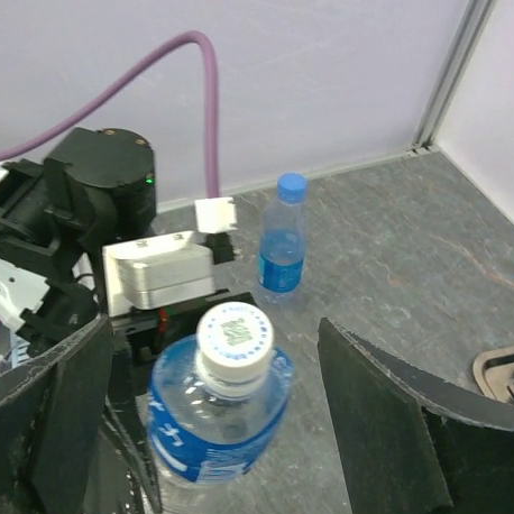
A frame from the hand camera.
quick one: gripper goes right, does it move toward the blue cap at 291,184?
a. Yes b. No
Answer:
a
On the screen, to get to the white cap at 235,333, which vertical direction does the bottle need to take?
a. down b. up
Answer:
b
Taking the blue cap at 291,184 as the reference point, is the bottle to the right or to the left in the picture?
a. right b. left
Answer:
b
